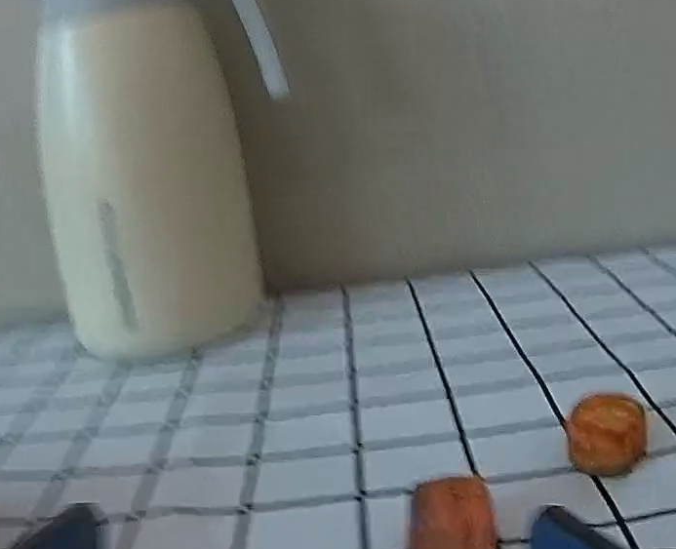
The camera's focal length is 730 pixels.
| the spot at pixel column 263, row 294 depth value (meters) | 0.496 |
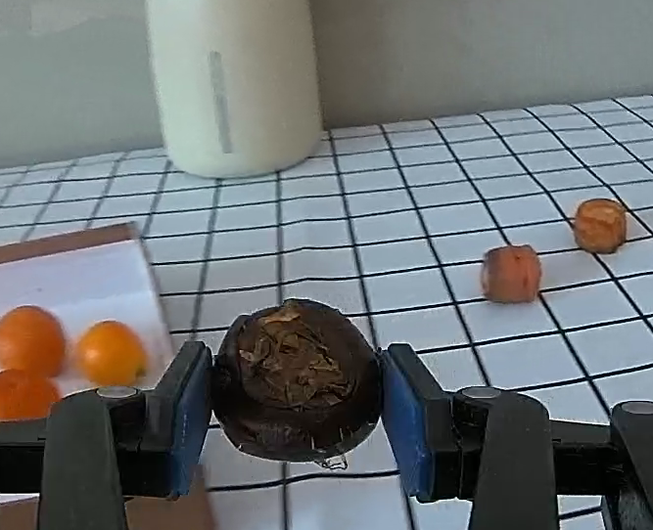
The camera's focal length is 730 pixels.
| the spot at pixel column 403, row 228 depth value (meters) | 0.475 |
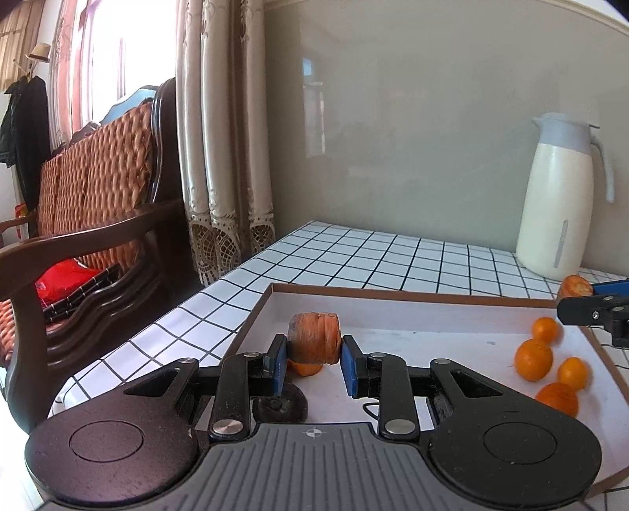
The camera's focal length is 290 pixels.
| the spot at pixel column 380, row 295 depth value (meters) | 0.276 |
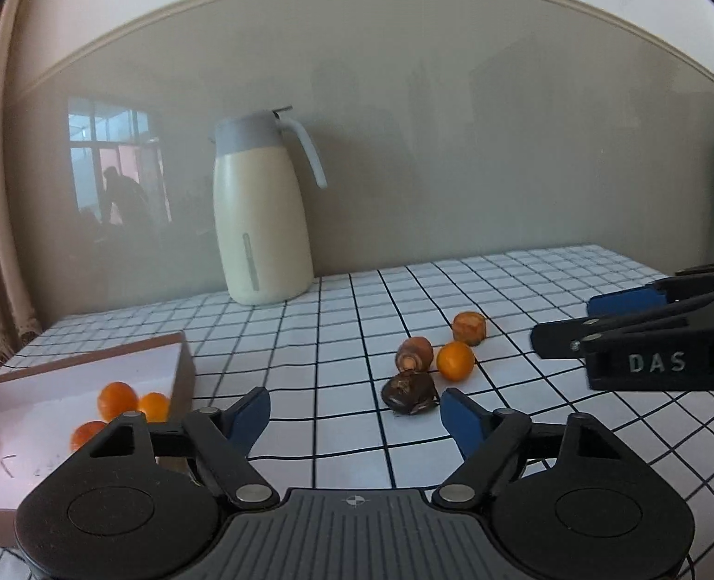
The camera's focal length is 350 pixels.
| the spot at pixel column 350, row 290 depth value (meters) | 0.496 |
